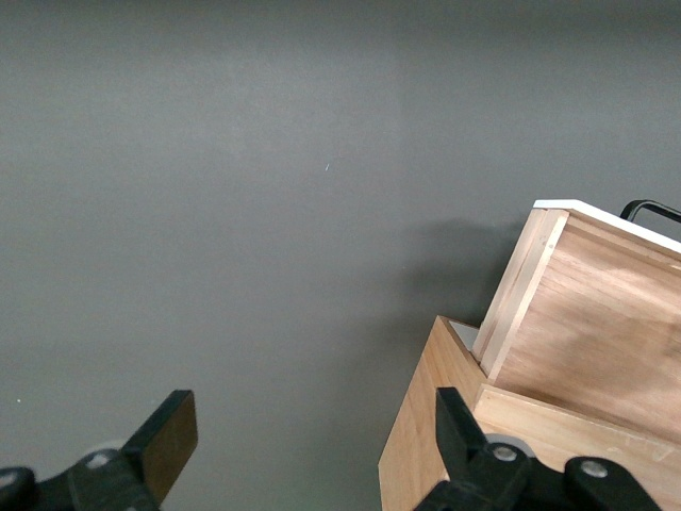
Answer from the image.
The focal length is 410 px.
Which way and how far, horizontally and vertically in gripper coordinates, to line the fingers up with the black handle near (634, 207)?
Go 30.0 cm to the right and 9.3 cm up.

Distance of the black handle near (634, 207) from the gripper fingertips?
The black handle near (634, 207) is 40.3 cm away.

